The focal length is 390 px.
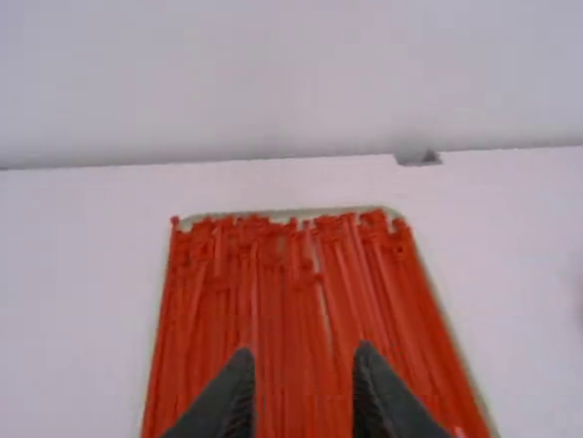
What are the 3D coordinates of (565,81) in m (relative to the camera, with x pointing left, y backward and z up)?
(-0.391, -0.540, 0.196)

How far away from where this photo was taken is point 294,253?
413mm

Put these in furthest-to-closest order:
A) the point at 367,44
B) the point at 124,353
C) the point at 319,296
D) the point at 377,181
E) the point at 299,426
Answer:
the point at 377,181
the point at 367,44
the point at 319,296
the point at 124,353
the point at 299,426

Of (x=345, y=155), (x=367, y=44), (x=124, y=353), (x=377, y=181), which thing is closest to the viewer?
(x=124, y=353)

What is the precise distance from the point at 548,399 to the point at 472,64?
1.335 ft

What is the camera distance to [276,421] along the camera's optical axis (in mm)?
291

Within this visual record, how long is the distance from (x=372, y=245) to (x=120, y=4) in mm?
371

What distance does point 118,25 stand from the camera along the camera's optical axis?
0.430 m

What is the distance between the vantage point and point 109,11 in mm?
420

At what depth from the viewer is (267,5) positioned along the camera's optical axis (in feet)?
1.426

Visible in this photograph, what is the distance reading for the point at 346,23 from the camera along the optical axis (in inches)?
17.97

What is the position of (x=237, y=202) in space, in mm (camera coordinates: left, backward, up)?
(65, -478, 21)

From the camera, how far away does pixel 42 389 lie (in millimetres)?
308

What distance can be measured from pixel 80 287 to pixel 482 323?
387mm

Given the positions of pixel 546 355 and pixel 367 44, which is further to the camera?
pixel 367 44

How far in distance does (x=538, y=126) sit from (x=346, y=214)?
1.214 feet

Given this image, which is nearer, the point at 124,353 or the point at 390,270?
the point at 124,353

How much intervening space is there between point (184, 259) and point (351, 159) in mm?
278

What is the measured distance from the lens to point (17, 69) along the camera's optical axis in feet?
1.472

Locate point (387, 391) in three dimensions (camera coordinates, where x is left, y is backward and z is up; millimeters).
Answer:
(-19, -76, -34)

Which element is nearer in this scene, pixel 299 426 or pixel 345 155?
pixel 299 426

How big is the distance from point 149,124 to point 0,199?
19.5cm

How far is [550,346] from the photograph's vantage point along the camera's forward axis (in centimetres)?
34.4
